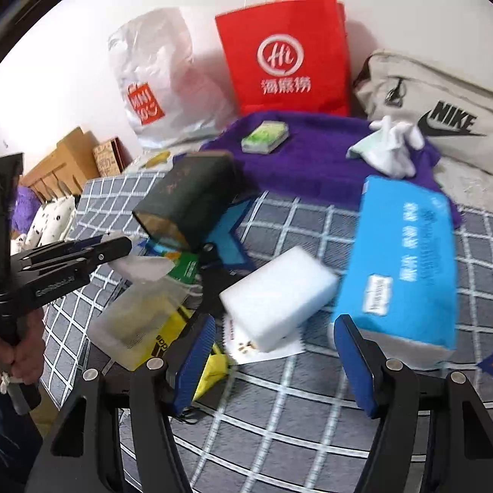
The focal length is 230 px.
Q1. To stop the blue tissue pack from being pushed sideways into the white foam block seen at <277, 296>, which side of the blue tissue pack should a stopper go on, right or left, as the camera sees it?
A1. left

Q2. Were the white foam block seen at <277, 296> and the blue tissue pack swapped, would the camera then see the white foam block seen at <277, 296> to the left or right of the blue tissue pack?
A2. right

